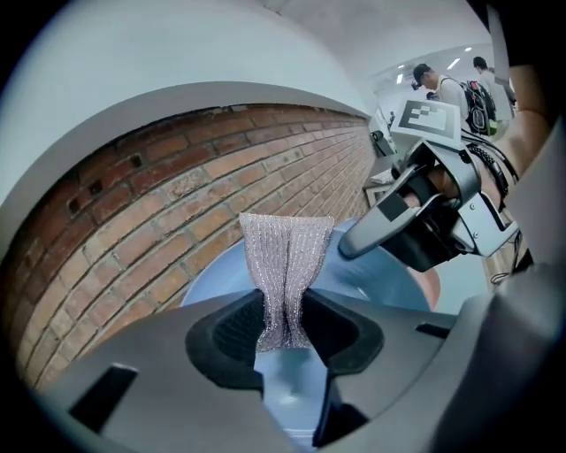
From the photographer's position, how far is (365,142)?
1536 millimetres

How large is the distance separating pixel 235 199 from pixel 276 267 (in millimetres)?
321

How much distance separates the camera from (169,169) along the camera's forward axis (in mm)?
258

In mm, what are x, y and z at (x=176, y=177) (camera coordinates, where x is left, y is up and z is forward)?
(262, 116, 270)

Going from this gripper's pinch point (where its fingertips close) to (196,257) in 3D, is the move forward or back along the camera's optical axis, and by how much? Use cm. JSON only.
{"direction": "forward", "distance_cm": 18.2}

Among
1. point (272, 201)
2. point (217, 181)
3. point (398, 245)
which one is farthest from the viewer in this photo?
point (272, 201)

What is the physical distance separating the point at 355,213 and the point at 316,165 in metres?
0.510

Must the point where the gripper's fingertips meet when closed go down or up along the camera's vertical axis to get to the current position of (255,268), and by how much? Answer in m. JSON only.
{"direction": "up", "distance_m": 0.021}

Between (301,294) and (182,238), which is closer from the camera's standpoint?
(301,294)

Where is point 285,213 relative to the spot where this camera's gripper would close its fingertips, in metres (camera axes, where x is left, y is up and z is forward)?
(-0.002, 0.091, 0.371)

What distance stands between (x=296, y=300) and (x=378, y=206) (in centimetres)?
10.1

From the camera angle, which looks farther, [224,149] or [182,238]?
[224,149]

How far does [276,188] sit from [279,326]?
1.410 feet

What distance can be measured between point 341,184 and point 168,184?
0.876 meters

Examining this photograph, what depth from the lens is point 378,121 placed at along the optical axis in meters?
2.080

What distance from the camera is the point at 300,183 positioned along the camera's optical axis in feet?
1.797

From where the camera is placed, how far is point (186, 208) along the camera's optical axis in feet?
0.933

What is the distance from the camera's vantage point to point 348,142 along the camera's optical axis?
3.348 ft

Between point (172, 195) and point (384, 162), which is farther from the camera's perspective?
point (384, 162)

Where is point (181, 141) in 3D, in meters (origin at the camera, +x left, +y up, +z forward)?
(0.269, 0.222, 0.273)

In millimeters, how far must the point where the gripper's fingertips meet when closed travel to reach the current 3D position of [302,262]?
32

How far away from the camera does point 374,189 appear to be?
1.030 meters

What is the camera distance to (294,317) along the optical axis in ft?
0.284

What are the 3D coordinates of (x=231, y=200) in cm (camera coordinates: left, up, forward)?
(14.5, 6.7, 36.0)

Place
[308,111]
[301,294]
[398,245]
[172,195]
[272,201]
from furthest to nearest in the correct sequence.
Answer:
1. [308,111]
2. [272,201]
3. [172,195]
4. [398,245]
5. [301,294]

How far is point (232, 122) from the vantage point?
36.6 cm

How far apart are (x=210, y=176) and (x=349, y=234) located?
1.179ft
